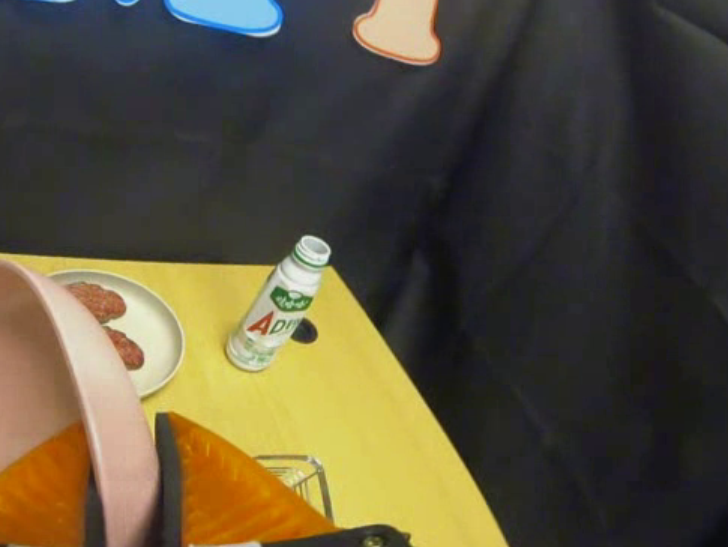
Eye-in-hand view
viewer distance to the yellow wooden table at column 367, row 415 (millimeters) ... 604
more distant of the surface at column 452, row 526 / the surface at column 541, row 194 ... surface at column 541, row 194
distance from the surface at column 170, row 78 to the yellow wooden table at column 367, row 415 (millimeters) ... 526
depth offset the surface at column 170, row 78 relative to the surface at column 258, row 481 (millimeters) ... 396
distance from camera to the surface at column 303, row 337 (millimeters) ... 678
